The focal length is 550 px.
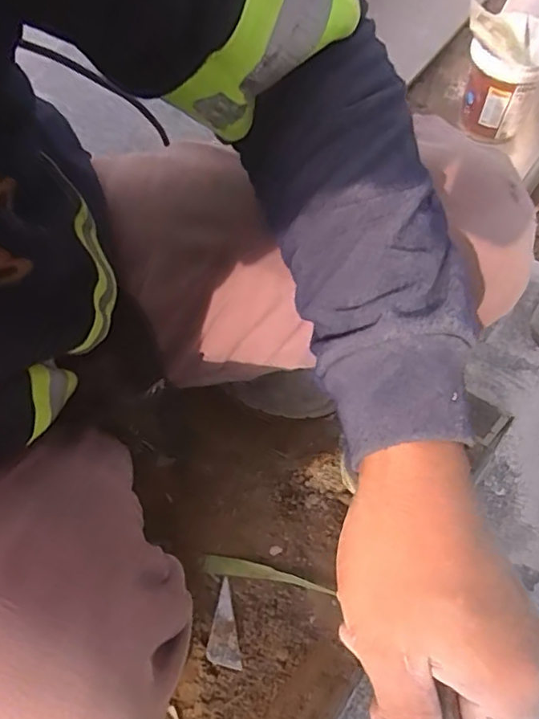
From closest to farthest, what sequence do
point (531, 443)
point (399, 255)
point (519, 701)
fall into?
1. point (519, 701)
2. point (399, 255)
3. point (531, 443)

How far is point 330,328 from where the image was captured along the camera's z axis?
236mm

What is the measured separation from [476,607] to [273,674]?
1.515 ft

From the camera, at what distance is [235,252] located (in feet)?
1.19

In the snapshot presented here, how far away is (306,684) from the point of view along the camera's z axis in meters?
0.55

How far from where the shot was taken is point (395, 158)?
0.25 m

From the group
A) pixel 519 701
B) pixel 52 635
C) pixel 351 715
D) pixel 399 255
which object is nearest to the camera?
pixel 519 701

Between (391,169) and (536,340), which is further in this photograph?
(536,340)

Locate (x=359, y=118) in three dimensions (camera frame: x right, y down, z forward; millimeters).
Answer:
(40, -103, 252)

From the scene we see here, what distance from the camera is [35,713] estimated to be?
169mm

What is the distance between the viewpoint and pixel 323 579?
1.938 feet

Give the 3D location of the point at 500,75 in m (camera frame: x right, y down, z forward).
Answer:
(0.866, -1.037, 2.129)

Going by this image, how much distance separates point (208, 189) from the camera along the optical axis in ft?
1.24

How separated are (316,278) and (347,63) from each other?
0.301ft

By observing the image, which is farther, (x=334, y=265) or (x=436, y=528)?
(x=334, y=265)

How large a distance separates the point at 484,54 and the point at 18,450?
2.42m

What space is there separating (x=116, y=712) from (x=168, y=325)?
0.26 metres

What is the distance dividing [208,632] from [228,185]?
46.2 centimetres

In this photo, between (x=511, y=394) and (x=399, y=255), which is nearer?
(x=399, y=255)

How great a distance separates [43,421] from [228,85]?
18.1cm

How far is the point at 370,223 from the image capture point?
23.3 centimetres

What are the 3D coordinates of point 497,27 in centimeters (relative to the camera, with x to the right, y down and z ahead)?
(87.7, -124.4, 220.7)

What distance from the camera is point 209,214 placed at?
37.3 cm
